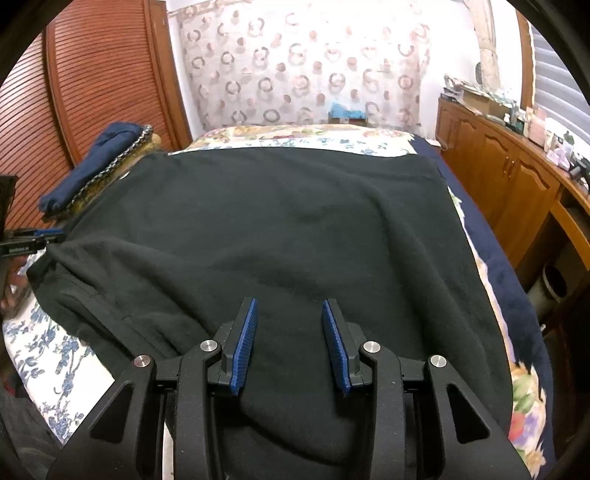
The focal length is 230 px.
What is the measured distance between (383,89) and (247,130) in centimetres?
126.9

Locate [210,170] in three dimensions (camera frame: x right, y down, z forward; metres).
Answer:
(-0.092, -0.086, 0.243)

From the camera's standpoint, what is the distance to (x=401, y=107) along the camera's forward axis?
1.583m

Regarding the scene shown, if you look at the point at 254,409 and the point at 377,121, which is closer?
the point at 254,409

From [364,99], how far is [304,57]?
66.4 cm

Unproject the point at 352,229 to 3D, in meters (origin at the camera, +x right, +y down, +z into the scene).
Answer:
(0.044, -0.011, 0.154)

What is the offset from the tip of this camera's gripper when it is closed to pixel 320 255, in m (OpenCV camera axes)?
(0.019, -0.030, 0.014)

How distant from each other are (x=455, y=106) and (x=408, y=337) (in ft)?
6.664

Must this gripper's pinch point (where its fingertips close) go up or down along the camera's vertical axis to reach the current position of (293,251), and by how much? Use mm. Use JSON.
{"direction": "up", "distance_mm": 32}

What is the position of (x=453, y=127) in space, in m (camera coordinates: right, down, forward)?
(1.359, -0.974, 1.332)

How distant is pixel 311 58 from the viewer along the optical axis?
1471 millimetres

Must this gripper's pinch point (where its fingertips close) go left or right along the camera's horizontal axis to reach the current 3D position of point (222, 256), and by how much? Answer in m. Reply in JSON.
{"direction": "left", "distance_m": 0.046}

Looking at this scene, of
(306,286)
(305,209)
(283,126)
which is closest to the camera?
(306,286)

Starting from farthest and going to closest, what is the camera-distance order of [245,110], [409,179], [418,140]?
[245,110], [418,140], [409,179]

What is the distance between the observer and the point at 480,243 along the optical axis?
0.488 meters

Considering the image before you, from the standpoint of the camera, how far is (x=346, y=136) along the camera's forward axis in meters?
1.140

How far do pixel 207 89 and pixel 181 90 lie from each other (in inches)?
12.39

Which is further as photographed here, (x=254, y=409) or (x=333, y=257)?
(x=333, y=257)

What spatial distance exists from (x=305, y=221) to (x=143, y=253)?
127 millimetres

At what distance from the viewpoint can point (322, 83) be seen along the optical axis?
64.24 inches

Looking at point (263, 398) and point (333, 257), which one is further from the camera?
point (333, 257)

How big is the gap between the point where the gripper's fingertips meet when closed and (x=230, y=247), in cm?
6.1

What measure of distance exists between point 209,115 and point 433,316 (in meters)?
2.503

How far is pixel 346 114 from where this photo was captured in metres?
1.679

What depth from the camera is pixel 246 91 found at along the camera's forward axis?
1760 mm

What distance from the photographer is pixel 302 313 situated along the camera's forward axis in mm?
118

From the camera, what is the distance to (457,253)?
0.127m
